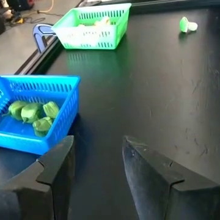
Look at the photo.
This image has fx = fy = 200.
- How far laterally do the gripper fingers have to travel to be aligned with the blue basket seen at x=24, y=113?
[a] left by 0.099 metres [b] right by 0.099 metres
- a
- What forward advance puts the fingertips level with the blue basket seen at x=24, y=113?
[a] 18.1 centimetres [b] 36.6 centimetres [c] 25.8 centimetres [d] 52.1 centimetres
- a
